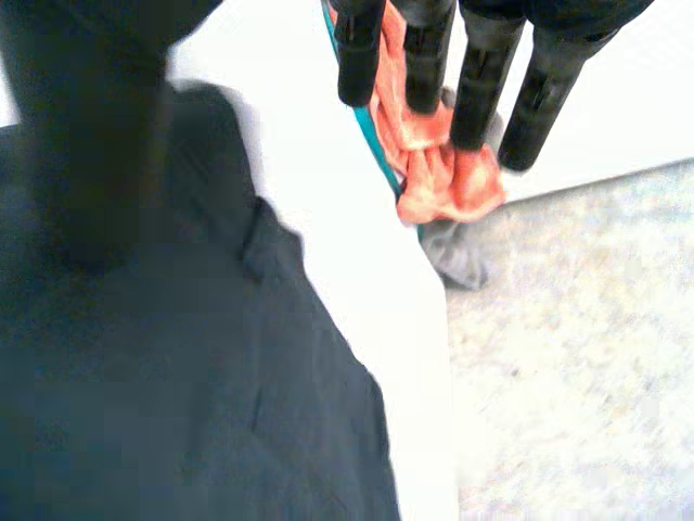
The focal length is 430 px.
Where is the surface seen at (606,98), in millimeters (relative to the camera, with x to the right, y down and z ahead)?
(422, -255, 679)

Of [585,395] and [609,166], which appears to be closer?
[585,395]

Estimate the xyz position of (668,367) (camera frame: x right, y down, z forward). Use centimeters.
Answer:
(42.6, 14.4, 55.4)

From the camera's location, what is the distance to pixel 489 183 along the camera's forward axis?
1.998ft

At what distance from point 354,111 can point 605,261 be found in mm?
490

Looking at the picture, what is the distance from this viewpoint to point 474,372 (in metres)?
0.667

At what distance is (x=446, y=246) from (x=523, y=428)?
0.974 ft

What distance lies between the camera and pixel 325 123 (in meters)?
0.421

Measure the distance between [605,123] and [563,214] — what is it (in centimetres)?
16.8

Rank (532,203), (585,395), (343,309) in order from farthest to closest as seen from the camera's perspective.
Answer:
1. (532,203)
2. (585,395)
3. (343,309)

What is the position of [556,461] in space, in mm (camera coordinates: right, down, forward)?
(273, 262, 541)

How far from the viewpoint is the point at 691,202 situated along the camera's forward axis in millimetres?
691

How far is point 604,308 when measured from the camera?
2.101ft

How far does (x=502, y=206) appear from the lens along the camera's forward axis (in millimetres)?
866

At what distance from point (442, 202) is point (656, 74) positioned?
15.91 inches

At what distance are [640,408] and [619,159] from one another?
1.434 ft

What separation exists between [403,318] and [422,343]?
7.7cm

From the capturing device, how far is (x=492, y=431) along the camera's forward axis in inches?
23.59

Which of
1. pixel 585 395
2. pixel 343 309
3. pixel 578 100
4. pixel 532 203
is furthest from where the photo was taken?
pixel 532 203

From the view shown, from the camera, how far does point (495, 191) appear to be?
0.619 metres

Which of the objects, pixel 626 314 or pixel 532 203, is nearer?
pixel 626 314

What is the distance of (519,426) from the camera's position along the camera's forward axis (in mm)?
588

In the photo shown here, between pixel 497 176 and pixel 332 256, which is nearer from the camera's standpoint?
pixel 332 256
